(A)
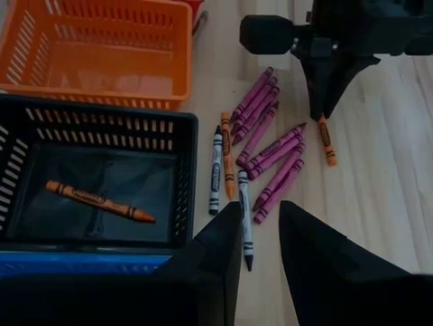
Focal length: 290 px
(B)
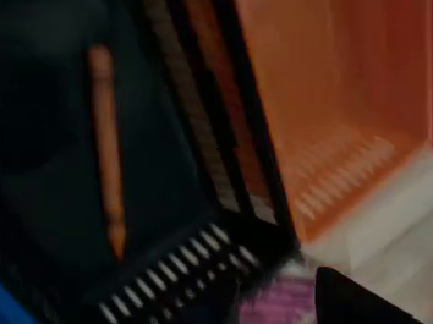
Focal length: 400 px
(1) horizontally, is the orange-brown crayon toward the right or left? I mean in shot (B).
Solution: Left
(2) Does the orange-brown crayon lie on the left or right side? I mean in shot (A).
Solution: Left
